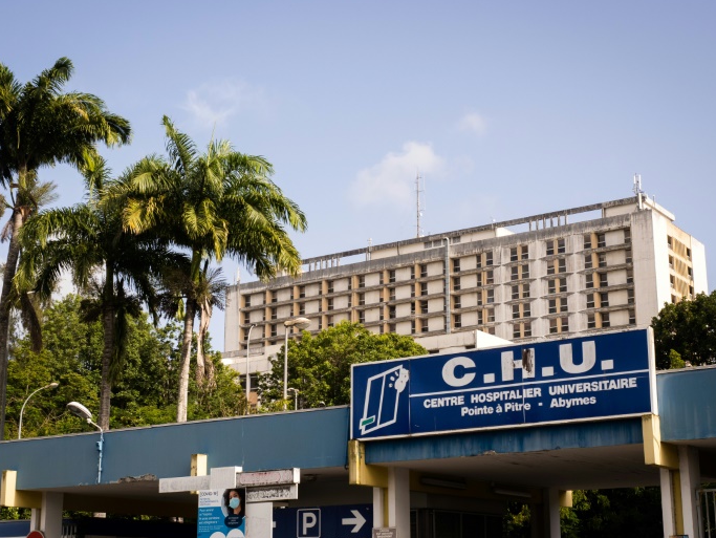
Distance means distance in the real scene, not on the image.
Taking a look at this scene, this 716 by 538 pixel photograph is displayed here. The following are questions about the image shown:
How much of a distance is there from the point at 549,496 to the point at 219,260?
11927mm

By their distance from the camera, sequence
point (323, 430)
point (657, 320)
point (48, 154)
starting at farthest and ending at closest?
point (657, 320)
point (48, 154)
point (323, 430)

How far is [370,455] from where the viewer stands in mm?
22403

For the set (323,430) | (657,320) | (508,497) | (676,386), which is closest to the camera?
(676,386)

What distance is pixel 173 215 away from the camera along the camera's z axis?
32.2m

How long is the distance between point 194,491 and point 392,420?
4.81m

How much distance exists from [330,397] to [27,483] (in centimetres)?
3616

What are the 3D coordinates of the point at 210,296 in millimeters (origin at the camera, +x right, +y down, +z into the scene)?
(-4713, 869, 33961)

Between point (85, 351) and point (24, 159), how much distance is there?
39.4 m

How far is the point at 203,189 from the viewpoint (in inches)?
1275

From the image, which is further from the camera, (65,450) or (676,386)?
(65,450)

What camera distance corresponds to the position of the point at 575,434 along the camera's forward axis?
20.1 m

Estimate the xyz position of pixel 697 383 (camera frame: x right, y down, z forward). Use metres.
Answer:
(6.03, 2.03, 19.03)

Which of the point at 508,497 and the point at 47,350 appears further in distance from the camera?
the point at 47,350

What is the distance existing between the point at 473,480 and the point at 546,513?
166 inches

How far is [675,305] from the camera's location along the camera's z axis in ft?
206

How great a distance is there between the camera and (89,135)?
35971 millimetres

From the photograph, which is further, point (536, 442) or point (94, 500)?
point (94, 500)

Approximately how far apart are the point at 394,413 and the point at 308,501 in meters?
6.80

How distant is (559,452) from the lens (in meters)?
21.2

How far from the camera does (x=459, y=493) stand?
1050 inches

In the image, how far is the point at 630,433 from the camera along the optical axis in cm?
1949

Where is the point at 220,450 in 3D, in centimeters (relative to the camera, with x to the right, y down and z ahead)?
(-315, 417, 2446)
